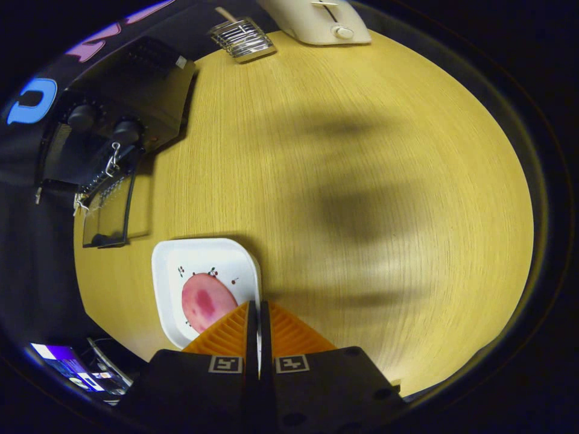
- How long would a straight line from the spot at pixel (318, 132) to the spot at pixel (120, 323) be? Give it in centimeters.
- 53.7 cm
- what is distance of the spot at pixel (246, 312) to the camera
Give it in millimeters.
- 115 mm
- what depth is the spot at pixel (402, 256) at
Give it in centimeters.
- 14.3 cm
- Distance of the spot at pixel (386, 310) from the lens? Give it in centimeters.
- 13.8 cm
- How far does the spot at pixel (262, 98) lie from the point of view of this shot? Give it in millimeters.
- 205 mm
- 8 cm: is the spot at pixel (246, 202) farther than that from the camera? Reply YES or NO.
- YES
